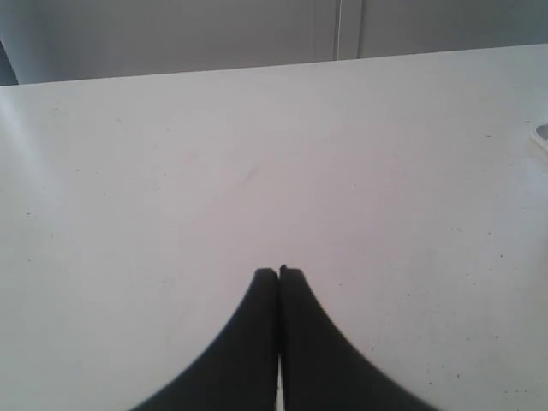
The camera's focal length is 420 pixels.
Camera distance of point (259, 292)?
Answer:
10.0 cm
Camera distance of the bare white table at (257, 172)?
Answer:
45.1 cm
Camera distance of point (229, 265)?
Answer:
34.2 cm
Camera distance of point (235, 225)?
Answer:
38.1 cm
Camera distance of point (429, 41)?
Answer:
106.0 cm
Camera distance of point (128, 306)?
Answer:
31.2 cm
